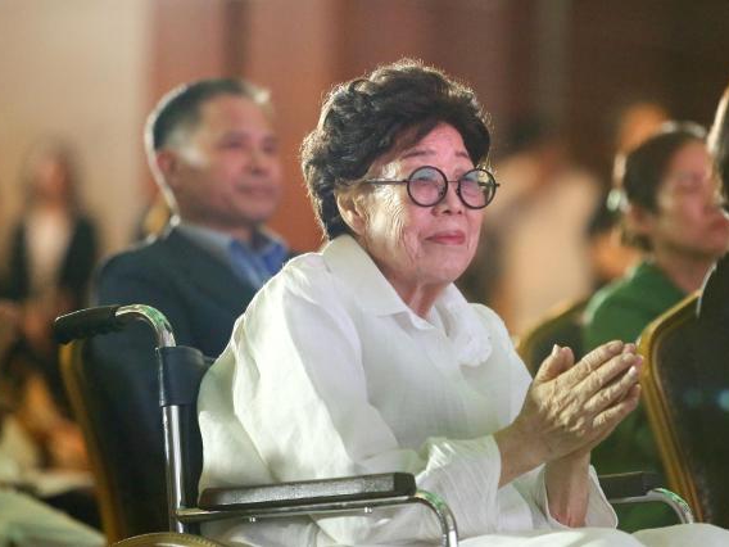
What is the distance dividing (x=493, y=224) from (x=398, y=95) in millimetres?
7455

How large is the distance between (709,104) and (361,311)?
3.09 meters

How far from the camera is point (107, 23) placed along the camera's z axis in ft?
45.5

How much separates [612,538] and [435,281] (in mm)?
649

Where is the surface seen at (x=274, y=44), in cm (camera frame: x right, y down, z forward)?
(-28, -72, 1046)

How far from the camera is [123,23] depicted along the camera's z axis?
44.4ft

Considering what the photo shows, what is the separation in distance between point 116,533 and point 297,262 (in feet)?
3.64

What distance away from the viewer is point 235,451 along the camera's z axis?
419 cm

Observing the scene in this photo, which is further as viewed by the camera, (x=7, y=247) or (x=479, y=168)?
(x=7, y=247)

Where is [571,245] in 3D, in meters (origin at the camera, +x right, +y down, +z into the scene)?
(0.70, -0.09, 11.37)

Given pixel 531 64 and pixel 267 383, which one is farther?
pixel 531 64

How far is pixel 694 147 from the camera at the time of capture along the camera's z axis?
20.6 ft

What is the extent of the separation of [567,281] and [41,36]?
13.1 feet

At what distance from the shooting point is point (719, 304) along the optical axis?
5.14m

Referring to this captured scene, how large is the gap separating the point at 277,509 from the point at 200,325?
1.79 m

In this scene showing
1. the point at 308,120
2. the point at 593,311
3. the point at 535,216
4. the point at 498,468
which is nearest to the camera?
the point at 498,468

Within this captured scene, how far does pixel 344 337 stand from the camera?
4.17m

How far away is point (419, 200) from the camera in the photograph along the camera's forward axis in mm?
4262

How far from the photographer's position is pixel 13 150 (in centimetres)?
1467

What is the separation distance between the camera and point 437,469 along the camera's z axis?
396 centimetres

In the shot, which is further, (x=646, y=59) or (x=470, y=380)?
(x=646, y=59)

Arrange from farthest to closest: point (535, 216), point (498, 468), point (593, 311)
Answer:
point (535, 216)
point (593, 311)
point (498, 468)

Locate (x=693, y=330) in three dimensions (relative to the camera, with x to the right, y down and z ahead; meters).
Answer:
(0.51, 0.09, 5.19)
